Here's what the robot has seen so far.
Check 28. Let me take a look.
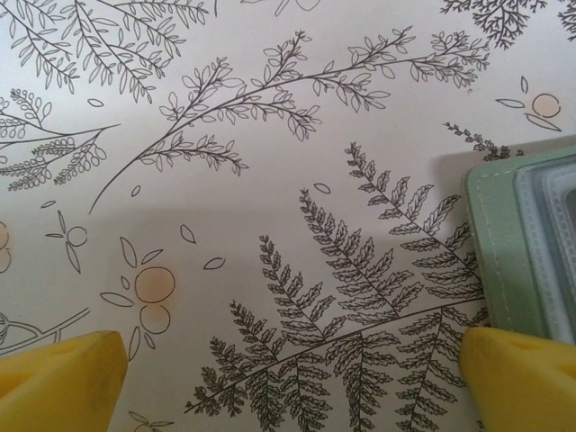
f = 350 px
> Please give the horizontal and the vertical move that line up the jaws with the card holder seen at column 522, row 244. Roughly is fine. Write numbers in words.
Six centimetres to the right, three centimetres up.
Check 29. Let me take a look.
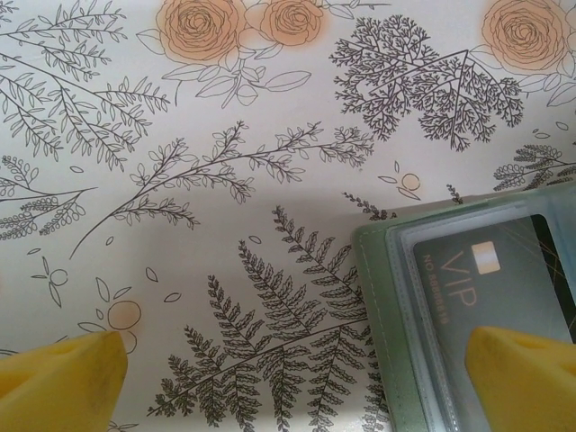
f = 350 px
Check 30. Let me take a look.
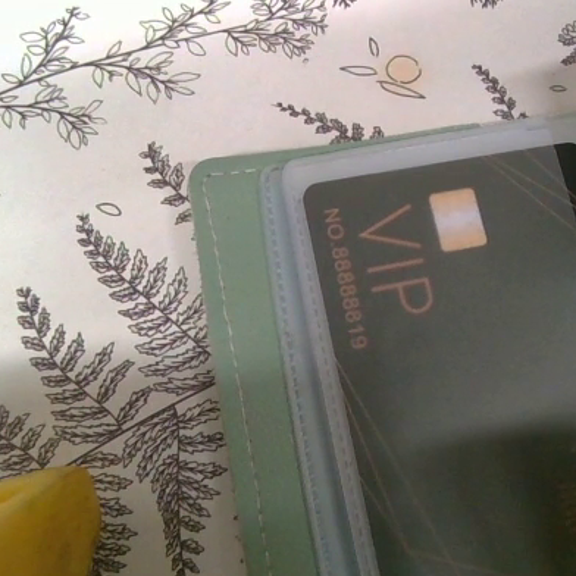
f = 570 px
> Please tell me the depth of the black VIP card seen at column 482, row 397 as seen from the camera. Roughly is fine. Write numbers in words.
Ten centimetres.
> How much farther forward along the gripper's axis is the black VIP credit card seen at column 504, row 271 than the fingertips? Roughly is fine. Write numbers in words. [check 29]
Four centimetres.
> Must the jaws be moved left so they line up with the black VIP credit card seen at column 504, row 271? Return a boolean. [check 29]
False
